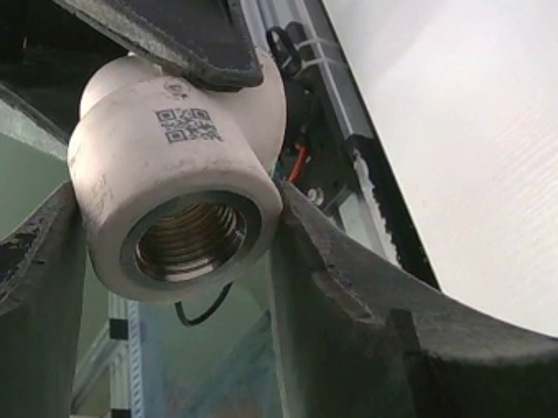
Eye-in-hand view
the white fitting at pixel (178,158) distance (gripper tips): 40 mm
